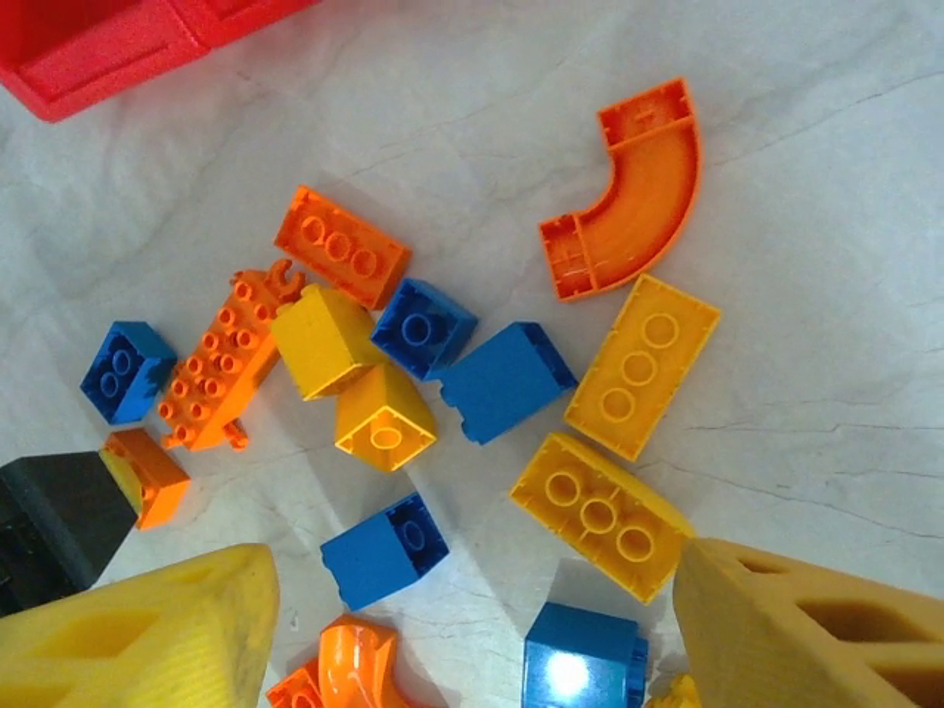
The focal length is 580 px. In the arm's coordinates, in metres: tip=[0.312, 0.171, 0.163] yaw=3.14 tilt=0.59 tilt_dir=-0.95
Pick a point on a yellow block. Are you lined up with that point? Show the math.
Yellow block: pixel (657, 338)
Spot straight below the gripper: (604, 448)
Error right in the picture ≈ 0.020 m
Error up in the picture ≈ 0.042 m
Picture right, in the arm's axes = (cos(yaw), sin(yaw)) = (cos(3.14), sin(3.14)) = (-1.000, 0.002)
Picture up, in the arm's axes = (-sin(yaw), cos(yaw)) = (-0.002, -1.000)
Move = error right × picture right + error up × picture up = 0.020 × (-1.000, 0.002) + 0.042 × (-0.002, -1.000) = (-0.020, -0.042) m
New position = tip + move = (0.312, 0.171) + (-0.020, -0.042) = (0.292, 0.129) m
Distance to move = √((-0.020)² + (-0.042)²) = 0.047 m
Lined up (within 0.02 m)? 0.047 ≥ 0.02, so no
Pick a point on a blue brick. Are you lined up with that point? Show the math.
Blue brick: pixel (516, 372)
Spot straight below the gripper: (604, 448)
Error right in the picture ≈ -0.028 m
Error up in the picture ≈ 0.030 m
Picture right, in the arm's axes = (cos(yaw), sin(yaw)) = (cos(3.14), sin(3.14)) = (-1.000, 0.002)
Picture up, in the arm's axes = (-sin(yaw), cos(yaw)) = (-0.002, -1.000)
Move = error right × picture right + error up × picture up = -0.028 × (-1.000, 0.002) + 0.030 × (-0.002, -1.000) = (0.028, -0.030) m
New position = tip + move = (0.312, 0.171) + (0.028, -0.030) = (0.340, 0.141) m
Distance to move = √(0.028² + (-0.030)²) = 0.041 m
Lined up (within 0.02 m)? 0.041 ≥ 0.02, so no
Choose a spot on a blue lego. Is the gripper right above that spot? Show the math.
Blue lego: pixel (133, 365)
Spot straight below the gripper: (604, 448)
Error right in the picture ≈ -0.244 m
Error up in the picture ≈ 0.036 m
Picture right, in the arm's axes = (cos(yaw), sin(yaw)) = (cos(3.14), sin(3.14)) = (-1.000, 0.002)
Picture up, in the arm's axes = (-sin(yaw), cos(yaw)) = (-0.002, -1.000)
Move = error right × picture right + error up × picture up = -0.244 × (-1.000, 0.002) + 0.036 × (-0.002, -1.000) = (0.244, -0.036) m
New position = tip + move = (0.312, 0.171) + (0.244, -0.036) = (0.556, 0.135) m
Distance to move = √(0.244² + (-0.036)²) = 0.247 m
Lined up (within 0.02 m)? 0.247 ≥ 0.02, so no
